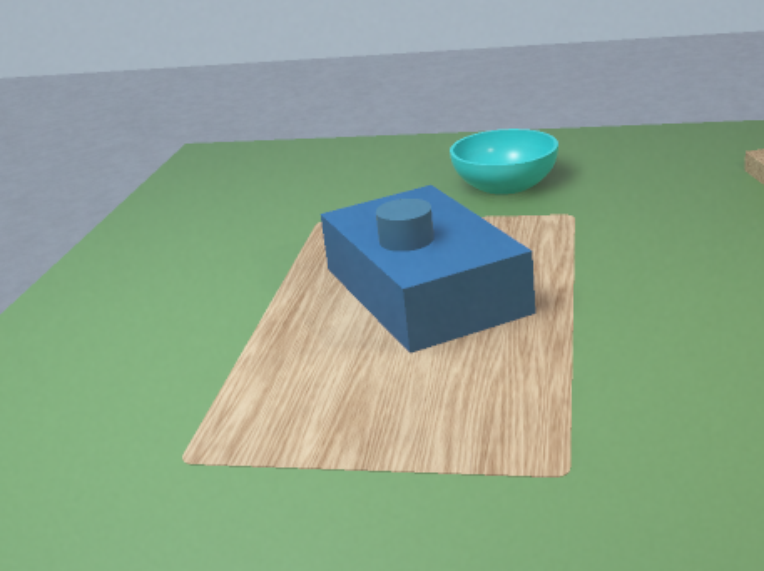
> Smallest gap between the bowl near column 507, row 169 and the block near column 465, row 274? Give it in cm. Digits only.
10.0
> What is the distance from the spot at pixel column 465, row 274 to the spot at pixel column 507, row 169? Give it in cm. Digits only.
28.4
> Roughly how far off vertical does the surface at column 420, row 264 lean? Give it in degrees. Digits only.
90
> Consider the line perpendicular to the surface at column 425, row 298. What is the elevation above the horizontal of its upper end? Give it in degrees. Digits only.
0
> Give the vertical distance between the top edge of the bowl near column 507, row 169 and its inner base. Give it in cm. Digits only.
4.0
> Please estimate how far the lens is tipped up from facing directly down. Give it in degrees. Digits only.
63
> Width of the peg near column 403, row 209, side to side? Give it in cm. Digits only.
4.9
